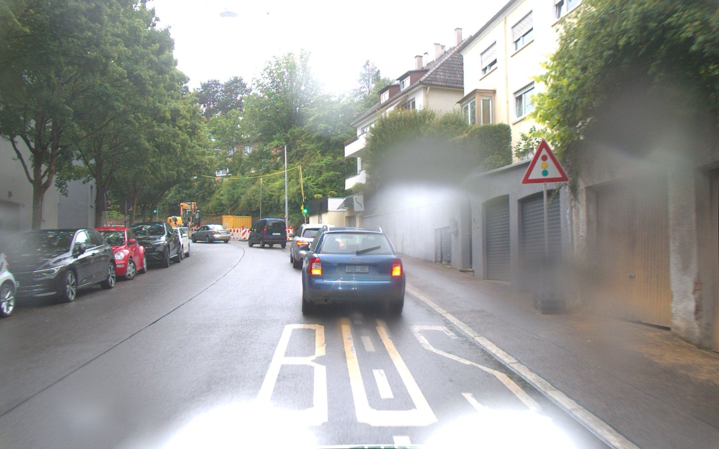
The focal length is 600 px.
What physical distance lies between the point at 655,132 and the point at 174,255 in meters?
19.5

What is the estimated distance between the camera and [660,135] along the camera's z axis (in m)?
7.73

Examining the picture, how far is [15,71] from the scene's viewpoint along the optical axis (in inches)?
548

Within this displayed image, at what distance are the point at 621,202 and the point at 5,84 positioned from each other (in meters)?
15.3

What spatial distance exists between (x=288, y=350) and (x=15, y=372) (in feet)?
9.52

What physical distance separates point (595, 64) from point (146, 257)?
643 inches

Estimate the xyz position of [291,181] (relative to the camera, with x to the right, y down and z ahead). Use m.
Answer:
(-7.33, -3.71, 60.16)

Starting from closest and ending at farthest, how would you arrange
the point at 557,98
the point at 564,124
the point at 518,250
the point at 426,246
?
the point at 557,98
the point at 564,124
the point at 518,250
the point at 426,246

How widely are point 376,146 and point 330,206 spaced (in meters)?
16.0

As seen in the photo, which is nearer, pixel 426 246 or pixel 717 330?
pixel 717 330

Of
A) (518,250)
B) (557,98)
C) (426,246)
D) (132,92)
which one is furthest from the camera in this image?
(426,246)

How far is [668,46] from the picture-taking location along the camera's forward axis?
6.39 metres

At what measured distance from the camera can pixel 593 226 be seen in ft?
33.9

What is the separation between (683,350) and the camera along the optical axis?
23.0 feet

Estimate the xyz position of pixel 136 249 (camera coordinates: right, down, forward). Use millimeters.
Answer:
(-6982, 817, 18428)

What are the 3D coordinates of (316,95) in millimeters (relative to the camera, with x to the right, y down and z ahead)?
(-5934, -14679, 74009)

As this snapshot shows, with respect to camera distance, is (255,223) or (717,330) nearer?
(717,330)

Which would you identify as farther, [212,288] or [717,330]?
[212,288]

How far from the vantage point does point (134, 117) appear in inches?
854

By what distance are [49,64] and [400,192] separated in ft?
68.4

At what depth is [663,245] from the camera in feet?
27.5

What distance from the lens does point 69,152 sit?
1993 cm

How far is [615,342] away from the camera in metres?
7.49
